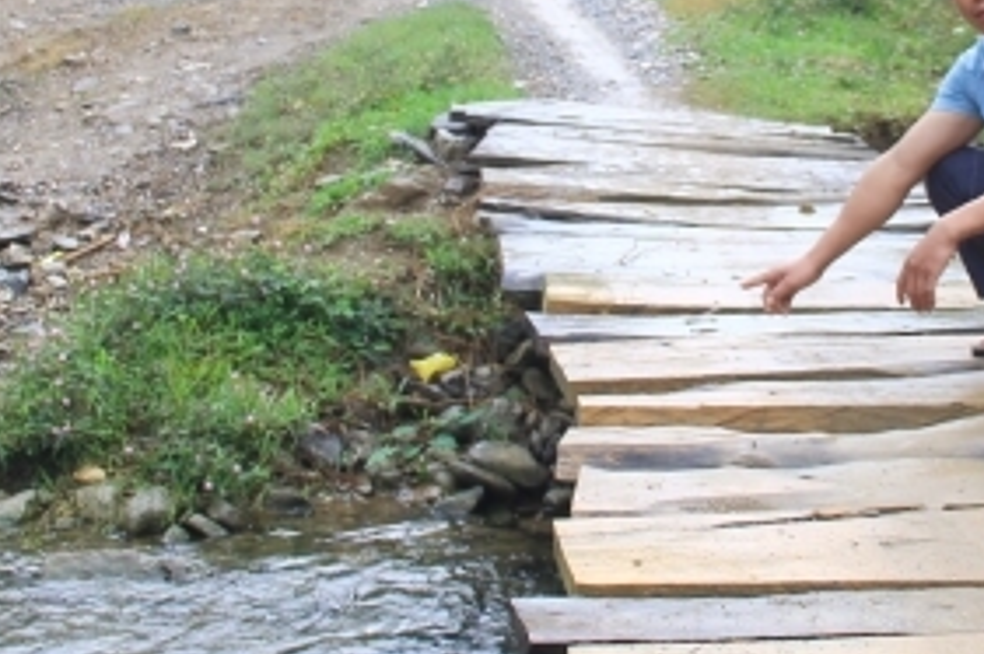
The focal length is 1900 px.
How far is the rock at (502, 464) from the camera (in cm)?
605.1
